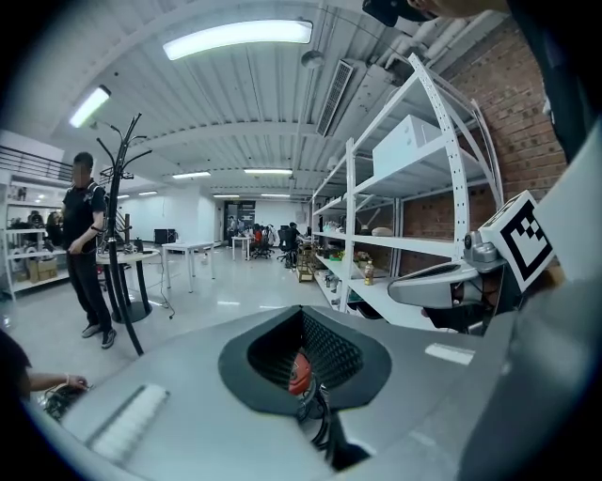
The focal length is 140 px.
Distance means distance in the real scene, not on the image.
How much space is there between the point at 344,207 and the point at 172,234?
18.330 ft

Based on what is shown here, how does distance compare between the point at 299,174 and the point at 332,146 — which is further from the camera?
the point at 299,174

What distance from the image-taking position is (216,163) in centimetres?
316.0

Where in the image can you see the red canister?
(297,372)

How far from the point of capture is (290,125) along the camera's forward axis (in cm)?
192.1

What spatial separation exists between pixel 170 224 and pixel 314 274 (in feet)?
17.269

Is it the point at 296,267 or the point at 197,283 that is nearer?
the point at 197,283

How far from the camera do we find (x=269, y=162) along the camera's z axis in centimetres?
339.2

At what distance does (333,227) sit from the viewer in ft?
7.073

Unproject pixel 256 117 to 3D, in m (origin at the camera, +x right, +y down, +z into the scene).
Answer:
(-0.723, -1.892, 1.776)

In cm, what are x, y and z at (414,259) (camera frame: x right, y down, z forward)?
(104.4, 20.6, 111.3)

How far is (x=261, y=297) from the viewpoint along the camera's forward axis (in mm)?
1924

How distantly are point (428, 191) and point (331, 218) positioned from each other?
265.4 cm

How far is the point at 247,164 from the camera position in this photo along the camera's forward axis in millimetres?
3431

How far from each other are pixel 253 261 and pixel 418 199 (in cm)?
402.8

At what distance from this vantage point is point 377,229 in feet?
3.023

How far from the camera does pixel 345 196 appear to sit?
129.9 centimetres

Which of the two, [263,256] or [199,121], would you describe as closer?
[199,121]
